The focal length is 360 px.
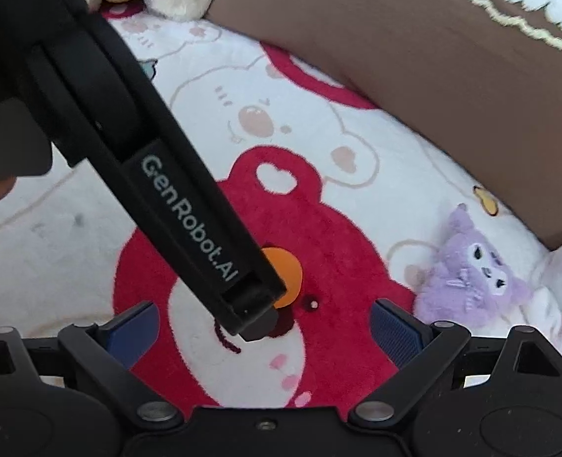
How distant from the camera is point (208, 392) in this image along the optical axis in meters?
0.20

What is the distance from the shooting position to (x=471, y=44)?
1.027 ft

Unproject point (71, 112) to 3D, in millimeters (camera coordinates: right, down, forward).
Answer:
(-42, -23, 63)

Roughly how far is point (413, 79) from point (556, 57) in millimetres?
169

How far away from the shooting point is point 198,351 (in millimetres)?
218

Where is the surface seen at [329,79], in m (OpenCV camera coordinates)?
(0.063, -0.191, 0.445)

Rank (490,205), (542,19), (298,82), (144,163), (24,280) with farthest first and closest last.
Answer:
1. (298,82)
2. (490,205)
3. (542,19)
4. (24,280)
5. (144,163)

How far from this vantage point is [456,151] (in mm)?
383

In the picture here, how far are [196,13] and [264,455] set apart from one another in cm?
58.0

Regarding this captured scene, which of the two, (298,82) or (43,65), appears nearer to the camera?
(43,65)

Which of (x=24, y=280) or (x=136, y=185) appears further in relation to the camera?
(x=24, y=280)

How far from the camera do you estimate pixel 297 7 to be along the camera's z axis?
0.42 m

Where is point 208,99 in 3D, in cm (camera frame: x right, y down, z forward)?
(-7.8, -14.0, 37.8)

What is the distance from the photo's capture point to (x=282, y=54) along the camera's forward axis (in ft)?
1.52

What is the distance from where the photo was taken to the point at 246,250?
0.09 m

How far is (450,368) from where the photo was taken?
2.94 inches

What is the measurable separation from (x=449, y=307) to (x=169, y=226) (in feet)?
0.76

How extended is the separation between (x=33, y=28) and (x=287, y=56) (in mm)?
450

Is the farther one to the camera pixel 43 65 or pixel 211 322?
pixel 211 322

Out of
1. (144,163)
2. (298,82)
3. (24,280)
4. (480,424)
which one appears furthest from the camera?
(298,82)

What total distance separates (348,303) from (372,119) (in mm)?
237

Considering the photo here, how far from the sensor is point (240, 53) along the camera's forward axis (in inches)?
17.70

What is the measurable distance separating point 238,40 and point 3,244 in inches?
16.01
